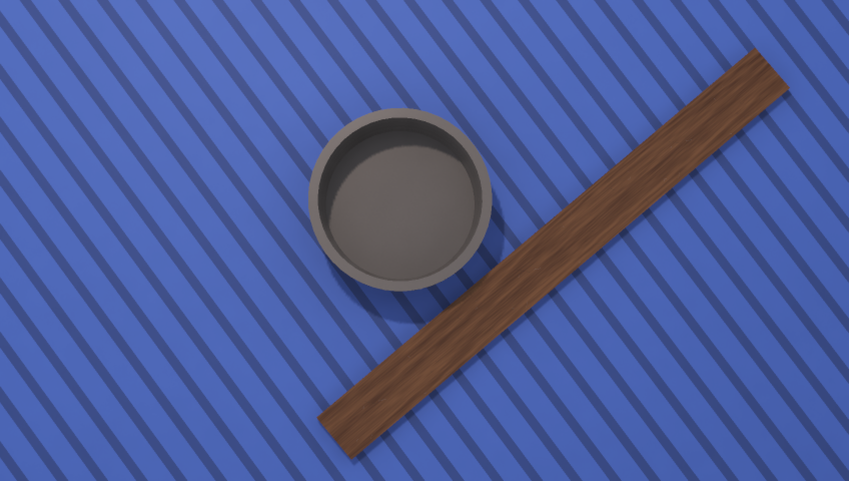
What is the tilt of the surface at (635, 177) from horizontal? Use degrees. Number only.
0

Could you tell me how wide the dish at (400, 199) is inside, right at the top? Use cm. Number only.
6.5

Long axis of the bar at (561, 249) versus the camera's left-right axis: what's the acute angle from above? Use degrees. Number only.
40

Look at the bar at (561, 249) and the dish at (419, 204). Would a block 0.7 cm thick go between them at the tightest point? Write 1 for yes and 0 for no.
1

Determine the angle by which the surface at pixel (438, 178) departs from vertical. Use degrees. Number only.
90

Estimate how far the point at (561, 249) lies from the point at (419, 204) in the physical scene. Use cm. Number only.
6.0

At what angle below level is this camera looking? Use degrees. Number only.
86

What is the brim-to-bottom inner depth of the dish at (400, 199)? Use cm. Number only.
2.2

